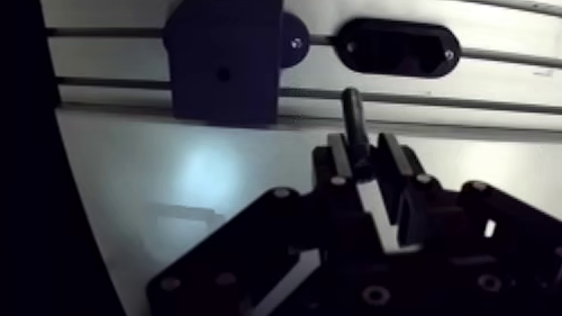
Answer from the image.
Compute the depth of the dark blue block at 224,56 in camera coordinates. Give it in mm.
The z-distance from the camera to the dark blue block at 224,56 is 280 millimetres.
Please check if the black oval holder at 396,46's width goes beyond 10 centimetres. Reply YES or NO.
NO
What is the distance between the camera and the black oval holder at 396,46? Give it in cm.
Along the camera's viewing axis, the black oval holder at 396,46 is 32.9 centimetres out.
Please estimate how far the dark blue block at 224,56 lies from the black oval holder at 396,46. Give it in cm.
From the dark blue block at 224,56 to the black oval holder at 396,46 it is 13.7 centimetres.
